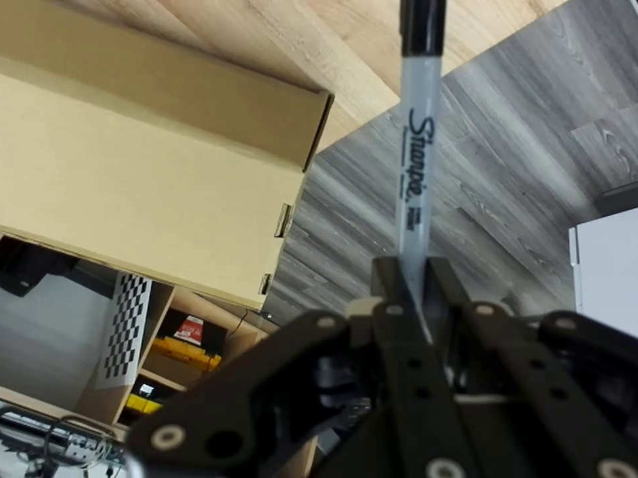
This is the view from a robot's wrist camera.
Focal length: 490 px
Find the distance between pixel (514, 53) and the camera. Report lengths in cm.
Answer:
122.4
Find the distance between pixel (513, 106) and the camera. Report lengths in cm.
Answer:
135.9
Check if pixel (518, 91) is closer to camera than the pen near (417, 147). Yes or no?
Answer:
No
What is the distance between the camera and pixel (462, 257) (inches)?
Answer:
80.4
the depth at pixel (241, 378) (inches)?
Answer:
3.9
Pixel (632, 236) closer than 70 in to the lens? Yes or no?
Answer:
Yes
